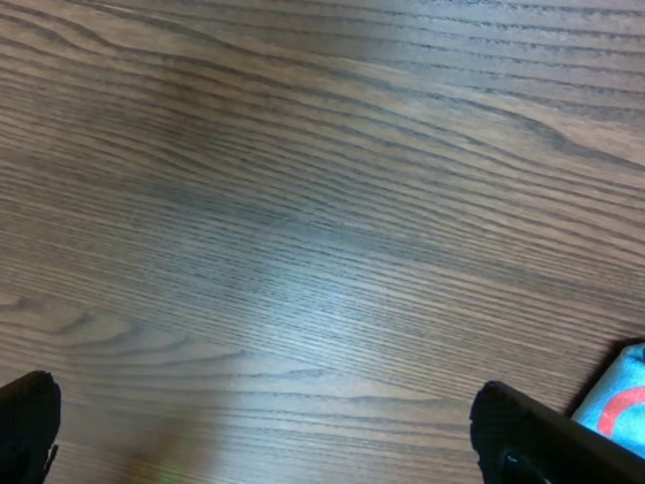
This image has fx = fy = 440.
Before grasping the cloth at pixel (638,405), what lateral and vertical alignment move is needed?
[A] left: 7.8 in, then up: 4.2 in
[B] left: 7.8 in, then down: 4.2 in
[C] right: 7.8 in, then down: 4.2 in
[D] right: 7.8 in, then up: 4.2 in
[C] right: 7.8 in, then down: 4.2 in
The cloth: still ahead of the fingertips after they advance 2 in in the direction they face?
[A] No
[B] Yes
[B] Yes
